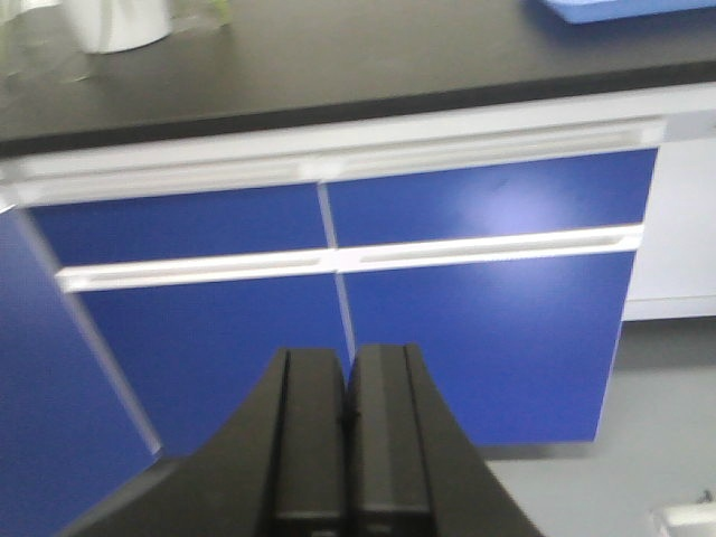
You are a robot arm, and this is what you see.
what depth is the spot at pixel [479, 282] at
Use inches. Just the number.
29.0
what depth is the spot at pixel [256, 247] at
Use inches. Just the number.
28.3
what depth is the spot at pixel [37, 500] at
Use inches. Just the number.
33.8
what depth is the spot at pixel [668, 490] at
Use inches. Just the number.
39.6
what depth is the spot at pixel [397, 265] at
Use inches. Just the number.
28.5
what depth is the spot at pixel [403, 356] at
Use inches. Just the number.
4.4
